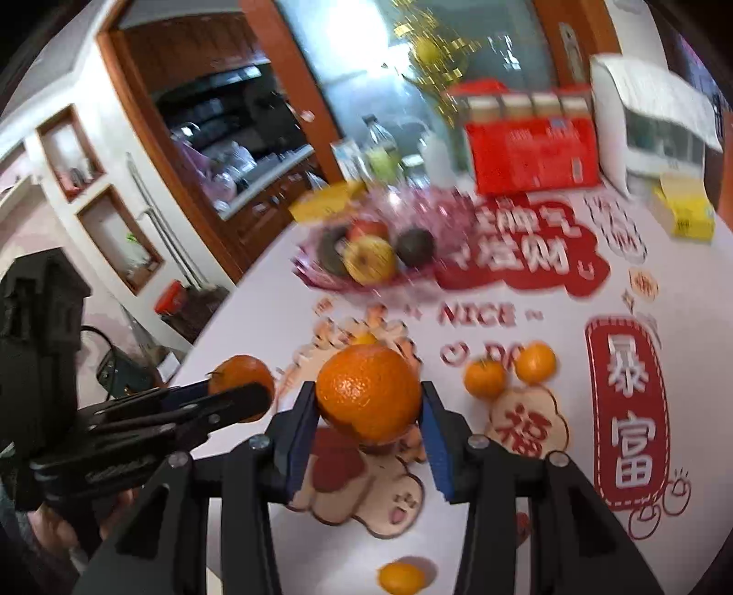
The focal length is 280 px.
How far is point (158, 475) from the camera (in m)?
0.052
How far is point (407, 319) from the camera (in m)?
0.341
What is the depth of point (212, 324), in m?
0.515
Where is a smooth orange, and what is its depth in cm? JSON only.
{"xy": [369, 394], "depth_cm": 10.4}
